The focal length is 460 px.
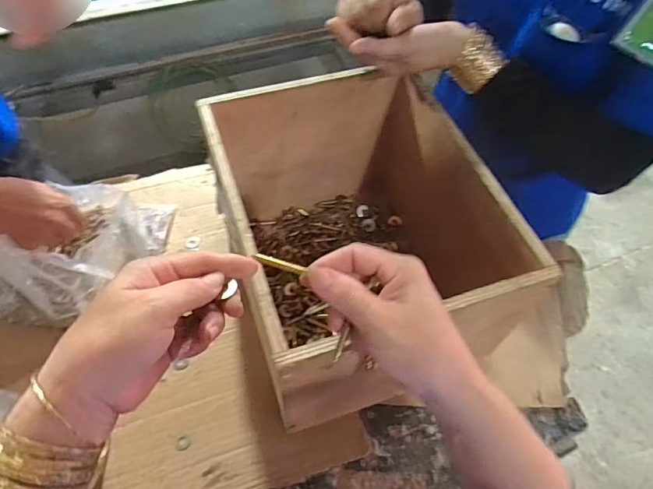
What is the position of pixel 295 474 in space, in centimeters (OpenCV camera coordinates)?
(-3.5, 26.4, 52.7)

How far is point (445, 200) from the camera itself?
1.851 ft

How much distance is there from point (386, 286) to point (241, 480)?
0.356 metres

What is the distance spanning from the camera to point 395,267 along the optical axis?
0.981 ft

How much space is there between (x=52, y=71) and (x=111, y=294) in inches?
55.69

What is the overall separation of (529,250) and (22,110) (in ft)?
6.332

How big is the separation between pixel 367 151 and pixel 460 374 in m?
0.464

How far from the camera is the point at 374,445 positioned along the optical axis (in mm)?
545

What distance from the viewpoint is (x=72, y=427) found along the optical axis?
0.776ft

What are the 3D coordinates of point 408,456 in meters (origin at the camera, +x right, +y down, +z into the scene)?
(0.097, 0.250, 0.541)

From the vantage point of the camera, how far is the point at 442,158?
0.540m

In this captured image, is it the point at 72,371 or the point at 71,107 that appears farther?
the point at 71,107

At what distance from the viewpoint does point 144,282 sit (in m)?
0.277

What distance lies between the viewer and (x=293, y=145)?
0.618m

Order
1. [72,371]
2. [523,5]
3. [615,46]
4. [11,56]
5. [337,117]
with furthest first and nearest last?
1. [11,56]
2. [337,117]
3. [523,5]
4. [615,46]
5. [72,371]

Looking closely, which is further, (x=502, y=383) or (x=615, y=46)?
(x=502, y=383)

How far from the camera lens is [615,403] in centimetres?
143.5

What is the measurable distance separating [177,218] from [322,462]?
42.5cm

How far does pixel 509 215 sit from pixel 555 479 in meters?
0.237

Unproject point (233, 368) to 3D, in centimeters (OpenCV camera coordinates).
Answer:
(-11.9, 15.9, 59.1)

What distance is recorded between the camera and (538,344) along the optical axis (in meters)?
0.623

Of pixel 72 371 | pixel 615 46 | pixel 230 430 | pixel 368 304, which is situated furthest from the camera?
pixel 230 430

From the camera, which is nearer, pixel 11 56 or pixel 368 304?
pixel 368 304
